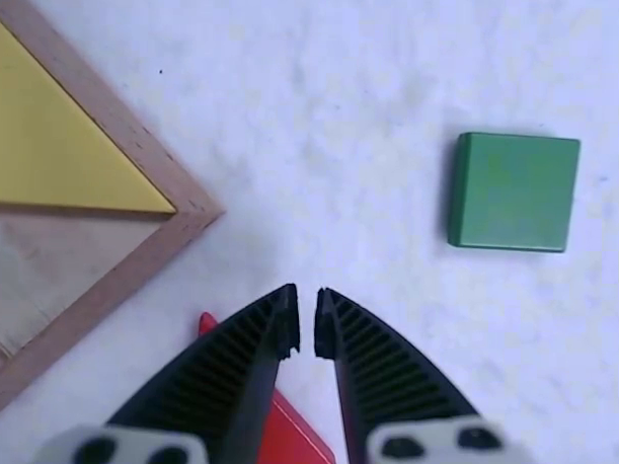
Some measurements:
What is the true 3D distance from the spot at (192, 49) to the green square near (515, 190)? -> approx. 10.6 centimetres
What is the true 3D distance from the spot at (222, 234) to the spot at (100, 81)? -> approx. 5.6 centimetres
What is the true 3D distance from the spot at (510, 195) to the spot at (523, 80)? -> approx. 3.7 centimetres
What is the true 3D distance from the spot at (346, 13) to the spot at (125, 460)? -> approx. 12.7 centimetres
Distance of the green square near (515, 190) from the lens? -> approx. 13.7 centimetres
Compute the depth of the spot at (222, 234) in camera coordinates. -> approx. 14.7 centimetres
